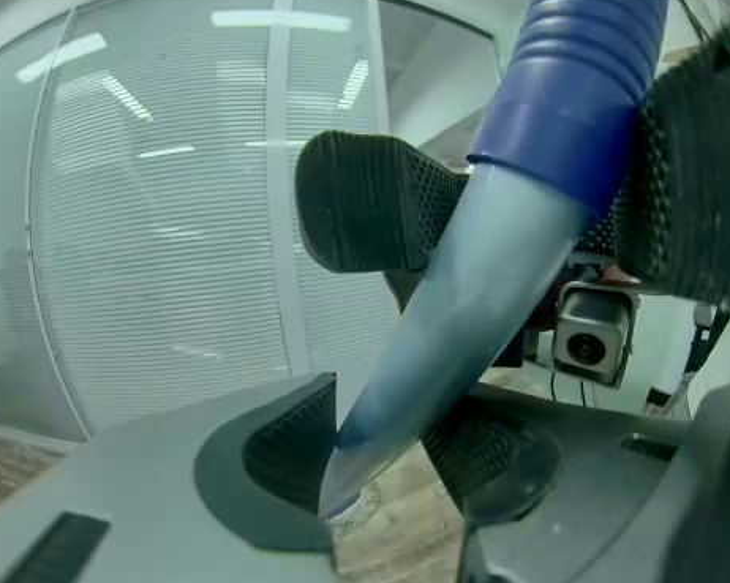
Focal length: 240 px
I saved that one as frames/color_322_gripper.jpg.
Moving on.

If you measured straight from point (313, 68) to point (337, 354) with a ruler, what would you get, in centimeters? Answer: 139.9 centimeters
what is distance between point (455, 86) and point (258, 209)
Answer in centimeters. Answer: 288.6 centimeters
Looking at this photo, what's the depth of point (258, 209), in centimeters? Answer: 91.2 centimeters
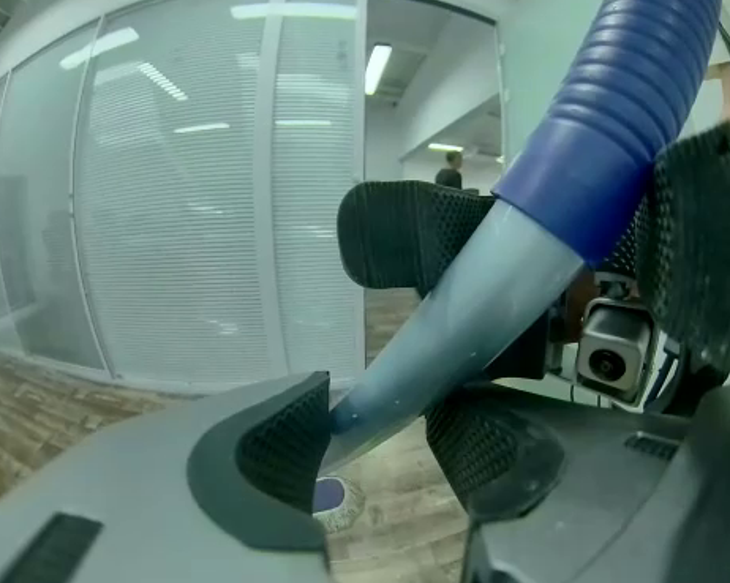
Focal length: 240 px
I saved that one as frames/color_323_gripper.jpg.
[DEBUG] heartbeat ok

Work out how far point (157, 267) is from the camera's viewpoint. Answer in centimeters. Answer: 111.4 centimeters
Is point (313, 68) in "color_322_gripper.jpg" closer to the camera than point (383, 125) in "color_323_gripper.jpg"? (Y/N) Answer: Y
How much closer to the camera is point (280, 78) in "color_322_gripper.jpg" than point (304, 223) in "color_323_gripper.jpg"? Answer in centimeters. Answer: 42.8 centimeters
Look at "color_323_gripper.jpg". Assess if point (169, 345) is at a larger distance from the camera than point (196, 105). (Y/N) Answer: Y
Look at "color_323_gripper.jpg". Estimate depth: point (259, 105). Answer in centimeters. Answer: 94.7 centimeters
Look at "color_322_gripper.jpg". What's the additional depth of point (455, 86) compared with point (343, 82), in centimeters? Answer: 123.8 centimeters
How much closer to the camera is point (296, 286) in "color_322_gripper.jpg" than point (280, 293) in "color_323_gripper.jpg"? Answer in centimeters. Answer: 26.5 centimeters
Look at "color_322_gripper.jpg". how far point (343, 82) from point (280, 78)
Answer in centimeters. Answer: 30.2 centimeters
